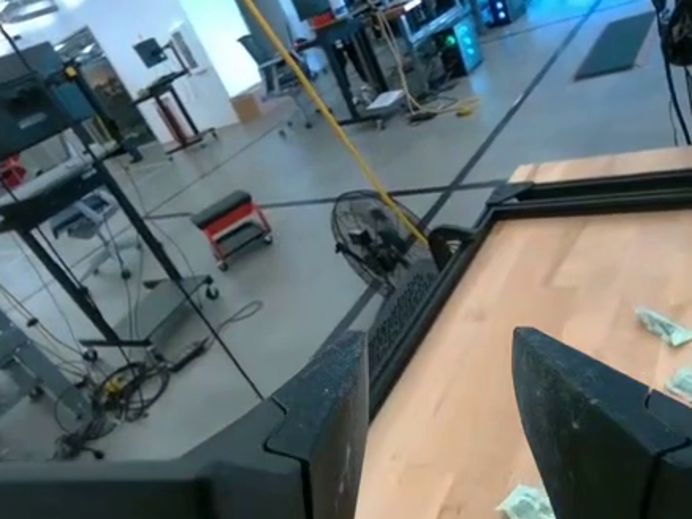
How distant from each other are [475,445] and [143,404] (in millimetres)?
2266

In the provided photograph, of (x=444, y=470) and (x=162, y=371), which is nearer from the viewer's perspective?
(x=444, y=470)

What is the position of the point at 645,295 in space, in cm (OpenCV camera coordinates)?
(31.6, 3.8, 51.6)

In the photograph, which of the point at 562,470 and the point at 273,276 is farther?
the point at 273,276

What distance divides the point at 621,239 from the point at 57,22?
6.422 meters

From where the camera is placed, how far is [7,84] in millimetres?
2219

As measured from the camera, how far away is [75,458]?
7.481ft

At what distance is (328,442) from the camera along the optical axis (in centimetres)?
6.8

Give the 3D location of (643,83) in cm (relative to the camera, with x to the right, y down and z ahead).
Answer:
(191.7, -113.9, 312.5)

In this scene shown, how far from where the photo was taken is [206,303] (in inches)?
120.94

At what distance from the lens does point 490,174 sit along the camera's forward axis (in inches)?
116.11

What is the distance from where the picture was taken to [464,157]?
3321 millimetres

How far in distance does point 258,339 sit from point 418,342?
1976mm

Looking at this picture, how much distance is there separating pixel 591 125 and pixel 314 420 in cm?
330.7

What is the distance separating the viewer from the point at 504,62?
4.838 metres

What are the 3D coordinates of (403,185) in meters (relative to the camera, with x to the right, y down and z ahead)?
(0.378, -0.482, 3.341)

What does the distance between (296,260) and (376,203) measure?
124.6cm

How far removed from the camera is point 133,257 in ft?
12.776

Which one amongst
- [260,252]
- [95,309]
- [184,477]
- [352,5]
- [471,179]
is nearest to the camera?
[184,477]

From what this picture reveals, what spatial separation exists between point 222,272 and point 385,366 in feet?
9.440

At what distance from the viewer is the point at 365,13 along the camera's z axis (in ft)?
14.183

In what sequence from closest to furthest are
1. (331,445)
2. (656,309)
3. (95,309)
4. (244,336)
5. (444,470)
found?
(331,445) → (444,470) → (656,309) → (244,336) → (95,309)

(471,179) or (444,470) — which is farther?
(471,179)
